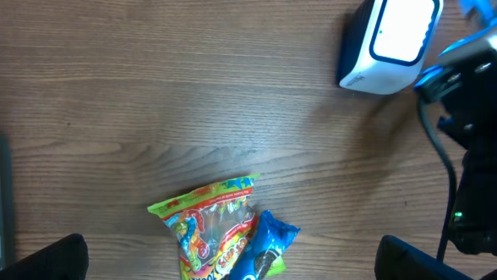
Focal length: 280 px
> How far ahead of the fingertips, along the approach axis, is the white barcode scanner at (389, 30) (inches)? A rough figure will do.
I'd say 12 in.
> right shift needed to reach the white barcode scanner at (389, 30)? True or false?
true
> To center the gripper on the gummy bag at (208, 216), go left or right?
Confirmed: left.
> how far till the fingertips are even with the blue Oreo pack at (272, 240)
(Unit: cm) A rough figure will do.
Around 18 cm forward.
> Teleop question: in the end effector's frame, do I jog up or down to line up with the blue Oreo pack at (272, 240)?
Shift down.
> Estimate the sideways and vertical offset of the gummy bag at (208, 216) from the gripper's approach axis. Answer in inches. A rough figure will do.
Move the gripper 1 in left and 6 in down.
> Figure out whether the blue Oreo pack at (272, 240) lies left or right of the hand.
Right, I think.
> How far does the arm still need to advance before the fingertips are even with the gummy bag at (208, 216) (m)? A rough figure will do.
0.19 m or so.
